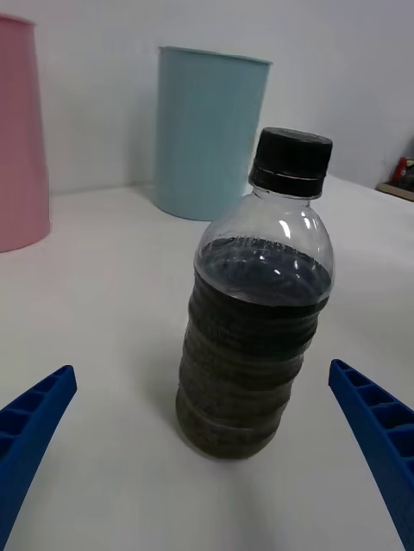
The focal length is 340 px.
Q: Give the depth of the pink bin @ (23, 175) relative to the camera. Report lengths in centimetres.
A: 36.1 cm.
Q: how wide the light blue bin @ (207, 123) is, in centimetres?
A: 14.4 cm.
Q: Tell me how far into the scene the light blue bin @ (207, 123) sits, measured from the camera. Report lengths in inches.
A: 17.9 in.
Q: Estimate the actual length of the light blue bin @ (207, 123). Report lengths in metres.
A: 0.216 m.
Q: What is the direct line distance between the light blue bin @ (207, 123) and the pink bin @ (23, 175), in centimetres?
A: 23.9 cm.
